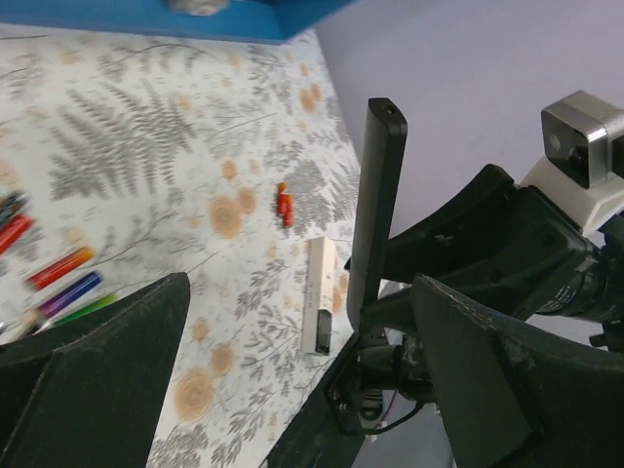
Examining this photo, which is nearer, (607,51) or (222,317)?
(222,317)

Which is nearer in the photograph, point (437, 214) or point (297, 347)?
point (437, 214)

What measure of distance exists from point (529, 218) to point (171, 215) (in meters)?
0.280

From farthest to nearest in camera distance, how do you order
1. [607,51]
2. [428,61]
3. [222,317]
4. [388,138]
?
[428,61] > [607,51] > [222,317] > [388,138]

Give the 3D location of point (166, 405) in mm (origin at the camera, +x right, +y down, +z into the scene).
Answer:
(-111, 134, 304)

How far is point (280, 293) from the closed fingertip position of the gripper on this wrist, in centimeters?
30.5

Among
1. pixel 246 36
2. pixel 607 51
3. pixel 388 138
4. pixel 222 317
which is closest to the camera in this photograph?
pixel 388 138

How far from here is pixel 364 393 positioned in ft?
1.807

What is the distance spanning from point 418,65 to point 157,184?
509 mm

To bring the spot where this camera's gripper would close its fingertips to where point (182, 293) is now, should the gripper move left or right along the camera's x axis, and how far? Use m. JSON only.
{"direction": "left", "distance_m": 0.045}

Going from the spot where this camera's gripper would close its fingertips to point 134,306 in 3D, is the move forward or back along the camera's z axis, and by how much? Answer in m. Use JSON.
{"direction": "back", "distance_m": 0.044}

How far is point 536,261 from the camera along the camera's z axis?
203mm

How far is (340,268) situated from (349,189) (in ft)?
0.496

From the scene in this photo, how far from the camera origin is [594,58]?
53.4 cm

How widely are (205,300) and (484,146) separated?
1.738 feet

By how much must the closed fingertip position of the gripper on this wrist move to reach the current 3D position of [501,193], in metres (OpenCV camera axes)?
(0.130, -0.047, 0.098)

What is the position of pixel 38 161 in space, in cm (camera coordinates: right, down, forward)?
(-18.3, -5.3, 26.0)

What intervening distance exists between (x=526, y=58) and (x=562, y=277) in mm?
504

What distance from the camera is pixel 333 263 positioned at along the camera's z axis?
1.686 feet

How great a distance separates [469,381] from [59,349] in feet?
0.315

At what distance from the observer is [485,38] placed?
58.6 cm

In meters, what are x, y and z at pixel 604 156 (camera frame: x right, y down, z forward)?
(0.158, -0.043, 0.198)

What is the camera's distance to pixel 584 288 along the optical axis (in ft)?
0.809

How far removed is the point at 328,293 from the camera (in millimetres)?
488

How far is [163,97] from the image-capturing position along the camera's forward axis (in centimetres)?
36.0

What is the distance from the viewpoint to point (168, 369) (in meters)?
0.129

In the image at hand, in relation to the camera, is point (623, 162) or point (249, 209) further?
point (249, 209)
